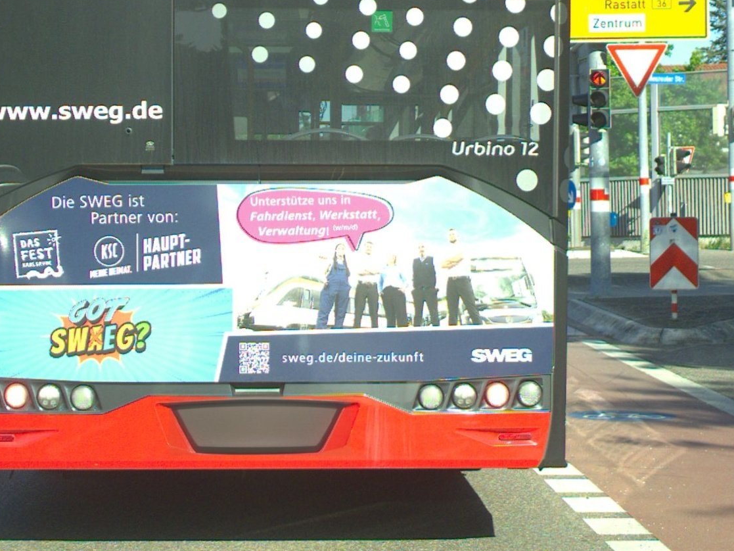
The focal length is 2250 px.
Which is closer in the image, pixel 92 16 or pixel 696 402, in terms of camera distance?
pixel 92 16

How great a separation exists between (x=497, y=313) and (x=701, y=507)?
2.59 metres

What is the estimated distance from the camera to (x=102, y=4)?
9027 millimetres

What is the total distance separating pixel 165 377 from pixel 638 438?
5895mm

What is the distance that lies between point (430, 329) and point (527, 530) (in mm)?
1658

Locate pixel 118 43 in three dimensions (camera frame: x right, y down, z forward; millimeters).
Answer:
(-990, -918, 8930)

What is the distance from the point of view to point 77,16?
8.99 meters

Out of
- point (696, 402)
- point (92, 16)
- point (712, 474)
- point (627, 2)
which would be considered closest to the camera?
point (92, 16)

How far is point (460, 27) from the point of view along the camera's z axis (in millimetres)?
9011

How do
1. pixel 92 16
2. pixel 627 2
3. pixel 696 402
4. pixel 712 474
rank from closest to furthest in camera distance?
1. pixel 92 16
2. pixel 712 474
3. pixel 696 402
4. pixel 627 2

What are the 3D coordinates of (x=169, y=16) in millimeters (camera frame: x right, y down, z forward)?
(-790, -1030, 9003)

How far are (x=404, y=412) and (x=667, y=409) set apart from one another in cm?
738

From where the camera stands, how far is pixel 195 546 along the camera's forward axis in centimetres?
981

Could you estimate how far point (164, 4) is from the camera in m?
9.00

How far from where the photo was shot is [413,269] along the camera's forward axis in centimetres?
911

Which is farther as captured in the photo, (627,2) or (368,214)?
(627,2)

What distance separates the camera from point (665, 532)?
10.3 meters

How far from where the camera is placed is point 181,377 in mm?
9070

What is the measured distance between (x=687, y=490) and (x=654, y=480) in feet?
1.42

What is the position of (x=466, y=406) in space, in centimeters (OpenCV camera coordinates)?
(41, 53, 923)

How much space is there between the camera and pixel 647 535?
10.3 metres

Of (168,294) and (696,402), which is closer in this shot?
(168,294)

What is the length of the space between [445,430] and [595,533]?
923mm
